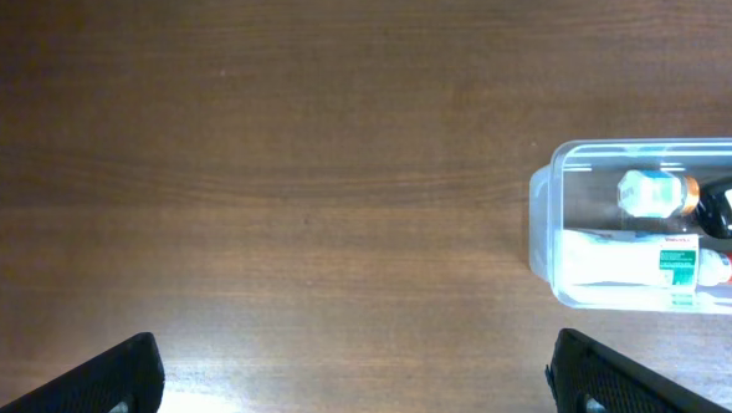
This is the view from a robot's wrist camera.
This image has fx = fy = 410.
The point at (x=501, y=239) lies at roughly 42.0 centimetres from the camera.
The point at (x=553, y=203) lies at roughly 32.6 centimetres from the camera.
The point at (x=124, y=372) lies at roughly 7.9 centimetres from the camera.
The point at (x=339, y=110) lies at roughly 44.2 centimetres from the camera.
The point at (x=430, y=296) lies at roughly 42.4 centimetres from the camera.
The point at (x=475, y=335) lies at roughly 41.8 centimetres from the camera.
